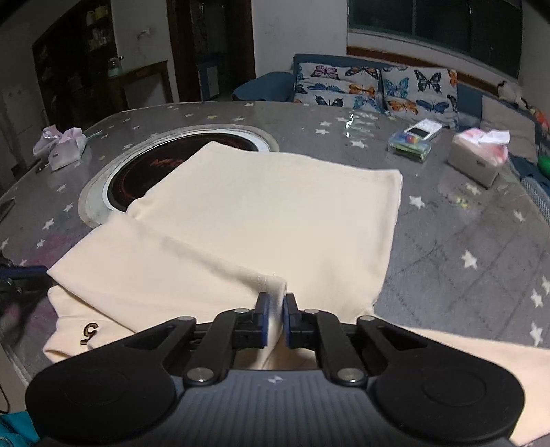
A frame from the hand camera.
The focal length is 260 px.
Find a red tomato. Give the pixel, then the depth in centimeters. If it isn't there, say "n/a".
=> n/a
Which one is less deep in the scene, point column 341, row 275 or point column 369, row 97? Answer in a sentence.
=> Point column 341, row 275 is in front.
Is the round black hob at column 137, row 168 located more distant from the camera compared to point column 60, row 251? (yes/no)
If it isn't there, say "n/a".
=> Yes
